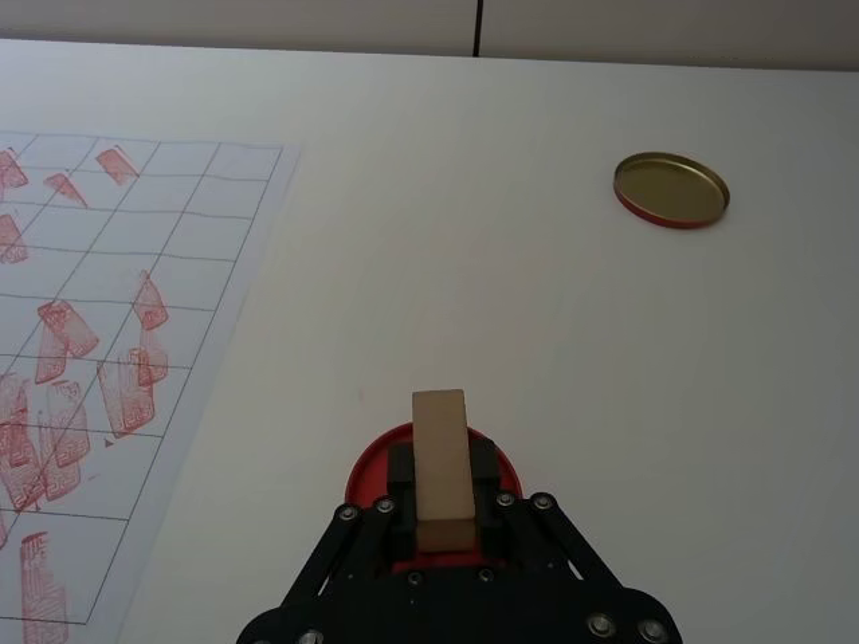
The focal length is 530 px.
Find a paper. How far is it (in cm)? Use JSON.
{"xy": [136, 337], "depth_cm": 24.0}
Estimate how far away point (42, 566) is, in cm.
18.1
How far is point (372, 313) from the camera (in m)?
0.252
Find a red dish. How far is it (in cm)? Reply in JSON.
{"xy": [365, 464], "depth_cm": 19.6}
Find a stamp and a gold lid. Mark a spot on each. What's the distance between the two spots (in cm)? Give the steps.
Stamp: at (439, 423), depth ≈ 16.8 cm
Gold lid: at (671, 188), depth ≈ 30.6 cm
Offset across the image ≈ 17.7 cm
Depth offset = 30.6 - 16.8 = 13.8 cm
Straight-line distance = √(offset across the image² + depth offset²) = √(17.7² + 13.8²) = 22.4 cm
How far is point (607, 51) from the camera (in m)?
0.400
